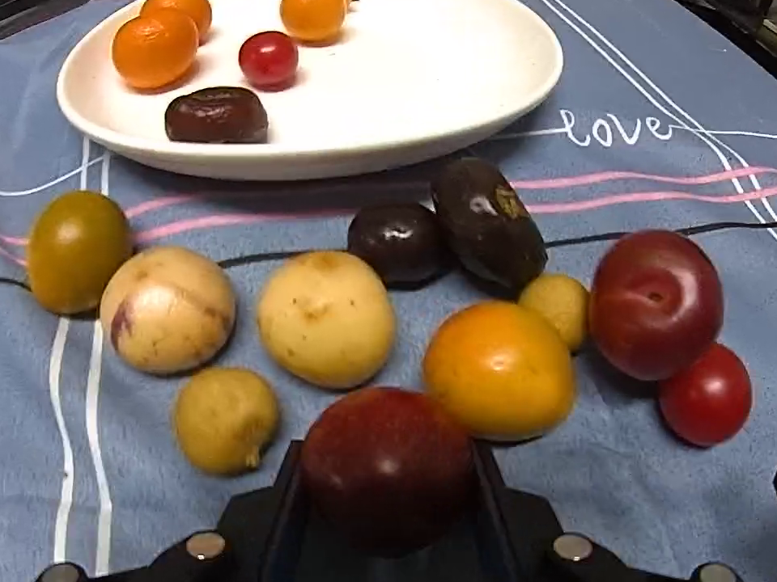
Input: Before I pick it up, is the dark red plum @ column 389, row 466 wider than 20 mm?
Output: yes
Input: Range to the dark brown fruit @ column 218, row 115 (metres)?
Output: around 0.163 m
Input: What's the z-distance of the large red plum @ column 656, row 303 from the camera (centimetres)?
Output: around 11.1 cm
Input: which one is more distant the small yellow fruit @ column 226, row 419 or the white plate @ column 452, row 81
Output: the white plate
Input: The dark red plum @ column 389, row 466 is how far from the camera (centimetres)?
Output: around 9.6 cm
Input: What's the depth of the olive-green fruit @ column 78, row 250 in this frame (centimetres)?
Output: around 13.2 cm
